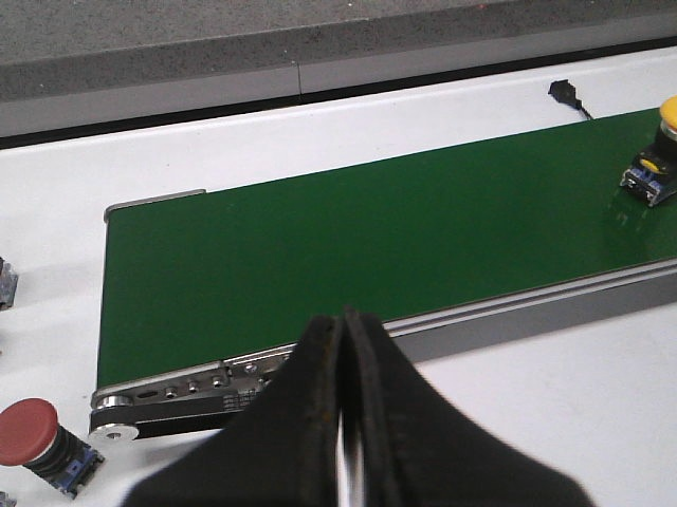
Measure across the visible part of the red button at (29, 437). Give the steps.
Physical span ≈ 3.6 cm
Opposite edges: (29, 398), (29, 461)
Span in pixels = 461 − 398 = 63 px
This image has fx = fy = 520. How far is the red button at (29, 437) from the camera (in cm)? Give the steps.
Depth = focal length × physical span / span in pixels = 520 × 3.6 / 63 = 29.7 cm
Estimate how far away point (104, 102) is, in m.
0.552
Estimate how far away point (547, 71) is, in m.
0.621
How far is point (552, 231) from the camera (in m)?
0.379
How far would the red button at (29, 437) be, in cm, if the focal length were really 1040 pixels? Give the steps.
Depth = focal length × physical span / span in pixels = 1040 × 3.6 / 63 = 59.4 cm
